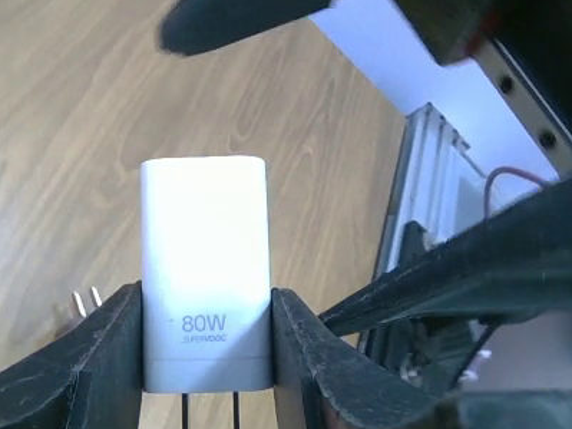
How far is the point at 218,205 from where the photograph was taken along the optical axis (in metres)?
0.134

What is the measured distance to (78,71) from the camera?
16.63 inches

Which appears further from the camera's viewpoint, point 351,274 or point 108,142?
point 351,274

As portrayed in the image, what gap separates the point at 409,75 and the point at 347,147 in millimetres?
184

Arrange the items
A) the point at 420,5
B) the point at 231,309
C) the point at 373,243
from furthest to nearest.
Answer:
the point at 373,243, the point at 420,5, the point at 231,309

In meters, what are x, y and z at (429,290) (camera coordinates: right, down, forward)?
(0.030, 0.016, 0.120)

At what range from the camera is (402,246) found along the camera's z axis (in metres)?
0.617

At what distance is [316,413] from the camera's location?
76 millimetres

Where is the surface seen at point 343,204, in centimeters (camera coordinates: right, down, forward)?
(5.8, -1.0, 58.6)

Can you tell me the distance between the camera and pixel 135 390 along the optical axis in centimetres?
12.6

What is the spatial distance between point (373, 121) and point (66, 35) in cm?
38.7

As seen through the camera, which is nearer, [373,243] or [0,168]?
[0,168]

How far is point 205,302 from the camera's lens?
0.129 metres

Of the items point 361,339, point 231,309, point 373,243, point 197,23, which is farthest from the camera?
point 373,243

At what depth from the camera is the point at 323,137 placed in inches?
24.05

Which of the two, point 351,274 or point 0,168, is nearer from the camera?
point 0,168

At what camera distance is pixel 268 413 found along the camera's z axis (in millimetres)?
414

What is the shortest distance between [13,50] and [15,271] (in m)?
0.168

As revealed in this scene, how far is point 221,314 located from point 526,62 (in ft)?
0.367

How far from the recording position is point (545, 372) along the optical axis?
71.0cm

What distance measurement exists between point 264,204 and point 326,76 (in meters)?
0.553

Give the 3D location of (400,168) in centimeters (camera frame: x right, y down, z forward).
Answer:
(13.7, -5.5, 69.8)

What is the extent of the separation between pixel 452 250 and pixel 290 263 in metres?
0.381
